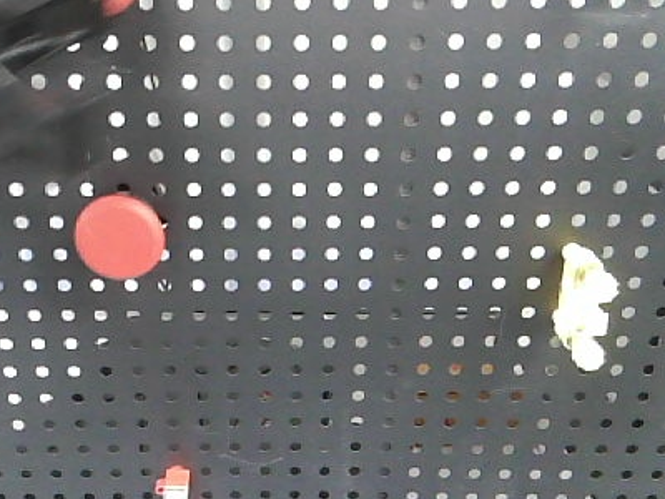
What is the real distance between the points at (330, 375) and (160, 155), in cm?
13.7
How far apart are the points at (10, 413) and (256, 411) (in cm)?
12.6
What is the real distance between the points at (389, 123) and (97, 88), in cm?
12.5
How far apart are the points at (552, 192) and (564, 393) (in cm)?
10.8
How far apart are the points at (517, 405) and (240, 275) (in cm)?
15.8
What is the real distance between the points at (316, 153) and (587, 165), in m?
0.120
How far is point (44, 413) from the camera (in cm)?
41.6
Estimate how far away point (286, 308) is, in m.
0.393
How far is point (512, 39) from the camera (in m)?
0.338
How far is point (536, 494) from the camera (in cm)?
44.0
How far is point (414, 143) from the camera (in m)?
0.356
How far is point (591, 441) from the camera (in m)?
0.426
